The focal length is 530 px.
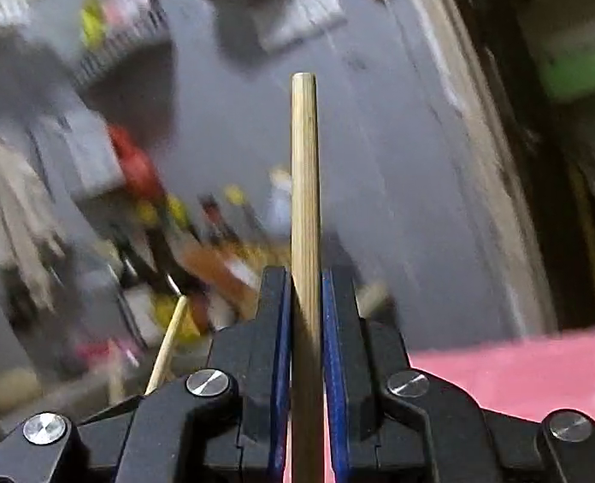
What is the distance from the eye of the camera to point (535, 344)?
18.54 inches

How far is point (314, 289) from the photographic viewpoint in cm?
11.7

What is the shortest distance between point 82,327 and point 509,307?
81.1cm

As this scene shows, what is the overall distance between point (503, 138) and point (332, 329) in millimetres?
785

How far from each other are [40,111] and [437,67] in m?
0.810

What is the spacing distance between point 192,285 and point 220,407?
0.886m

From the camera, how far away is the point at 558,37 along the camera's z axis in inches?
67.96

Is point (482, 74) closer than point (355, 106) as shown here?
Yes

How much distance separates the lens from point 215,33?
3.159 ft

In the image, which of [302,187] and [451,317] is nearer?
[302,187]

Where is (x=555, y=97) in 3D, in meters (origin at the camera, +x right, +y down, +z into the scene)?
(0.927, -0.481, 1.668)

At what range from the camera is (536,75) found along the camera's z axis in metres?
1.411

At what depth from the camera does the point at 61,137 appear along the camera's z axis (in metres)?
0.978

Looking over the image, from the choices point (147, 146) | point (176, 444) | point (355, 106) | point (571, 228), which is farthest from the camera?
point (571, 228)

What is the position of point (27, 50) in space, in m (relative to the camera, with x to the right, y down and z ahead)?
(-0.599, -0.396, 0.991)

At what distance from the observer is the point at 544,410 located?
0.369 metres

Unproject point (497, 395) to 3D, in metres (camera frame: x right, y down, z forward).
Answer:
(0.168, 0.138, 0.418)

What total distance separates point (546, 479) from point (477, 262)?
0.806 meters

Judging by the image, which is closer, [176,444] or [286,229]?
[176,444]

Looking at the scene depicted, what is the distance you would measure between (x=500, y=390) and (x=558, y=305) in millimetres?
552

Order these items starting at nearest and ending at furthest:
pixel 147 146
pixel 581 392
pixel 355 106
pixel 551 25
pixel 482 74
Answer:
1. pixel 581 392
2. pixel 482 74
3. pixel 355 106
4. pixel 147 146
5. pixel 551 25

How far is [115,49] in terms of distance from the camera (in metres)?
0.978

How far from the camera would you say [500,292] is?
82.4 centimetres
